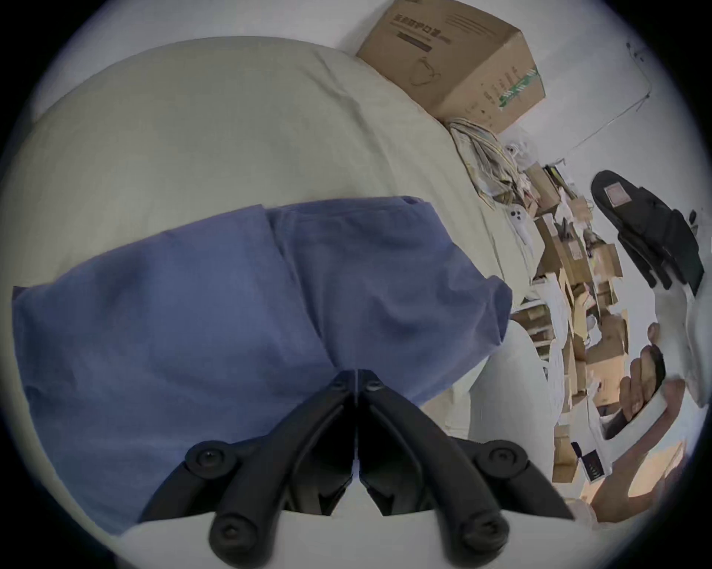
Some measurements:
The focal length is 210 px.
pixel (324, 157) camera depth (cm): 19.8
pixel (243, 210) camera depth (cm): 13.9
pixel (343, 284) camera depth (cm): 15.9
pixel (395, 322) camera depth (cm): 15.9
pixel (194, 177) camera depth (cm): 12.6
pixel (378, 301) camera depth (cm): 16.2
